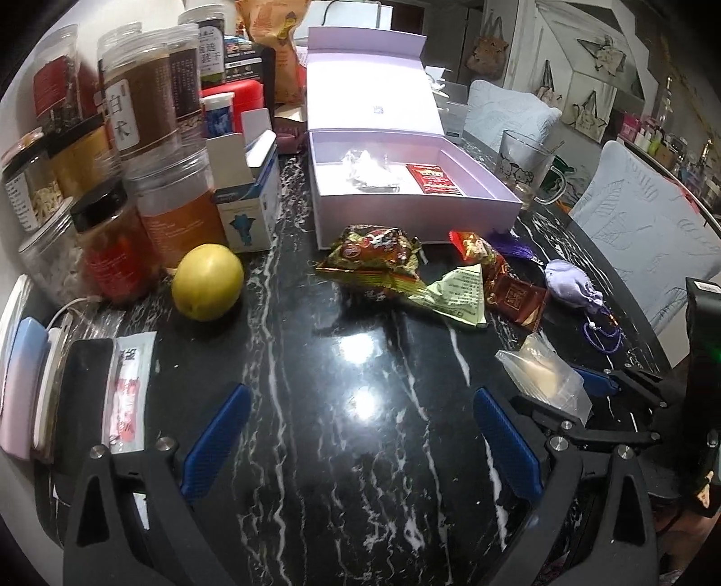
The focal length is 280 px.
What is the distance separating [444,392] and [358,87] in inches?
18.39

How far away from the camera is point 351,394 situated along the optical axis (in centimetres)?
17.3

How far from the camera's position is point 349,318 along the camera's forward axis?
0.212 meters

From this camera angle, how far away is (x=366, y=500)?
0.129m

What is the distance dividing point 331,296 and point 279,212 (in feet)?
0.475

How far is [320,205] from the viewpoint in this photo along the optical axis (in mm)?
225

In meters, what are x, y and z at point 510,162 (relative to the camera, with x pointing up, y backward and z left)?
(0.204, -0.314, -0.216)

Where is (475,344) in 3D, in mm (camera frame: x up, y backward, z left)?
(-31, -203, -92)

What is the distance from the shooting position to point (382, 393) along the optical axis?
174 millimetres

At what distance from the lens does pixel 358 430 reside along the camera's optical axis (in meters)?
0.157

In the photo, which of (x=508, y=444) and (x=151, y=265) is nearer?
(x=508, y=444)

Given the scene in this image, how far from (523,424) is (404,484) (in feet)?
0.307

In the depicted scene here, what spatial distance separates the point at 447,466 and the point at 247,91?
0.394 meters

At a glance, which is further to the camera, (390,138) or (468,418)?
(390,138)

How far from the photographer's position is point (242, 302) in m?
0.213

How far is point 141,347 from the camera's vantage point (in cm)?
17.3

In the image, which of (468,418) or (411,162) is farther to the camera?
(411,162)
